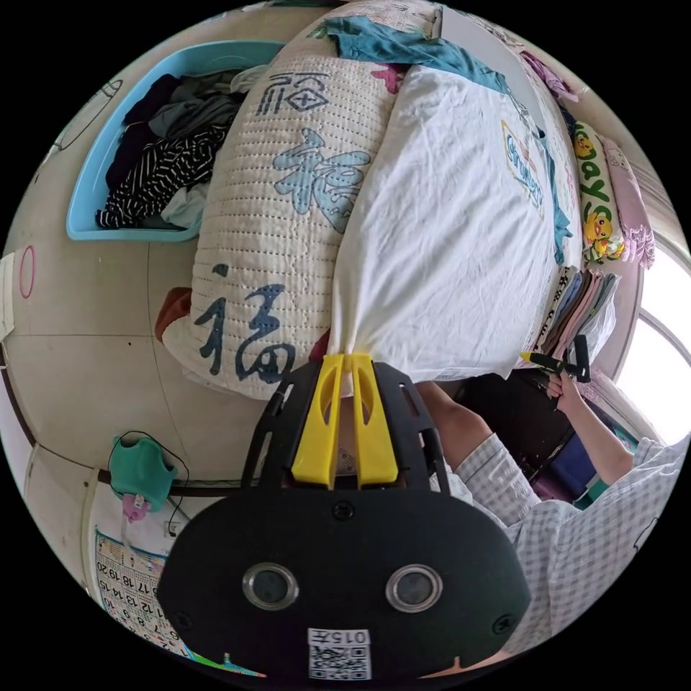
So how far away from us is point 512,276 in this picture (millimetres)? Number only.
218

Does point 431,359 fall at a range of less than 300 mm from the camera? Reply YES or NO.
YES

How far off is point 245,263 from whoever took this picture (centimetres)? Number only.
11.9

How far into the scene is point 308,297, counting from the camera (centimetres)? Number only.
14.0

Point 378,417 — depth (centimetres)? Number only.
8.1

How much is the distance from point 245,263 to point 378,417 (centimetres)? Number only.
12.7

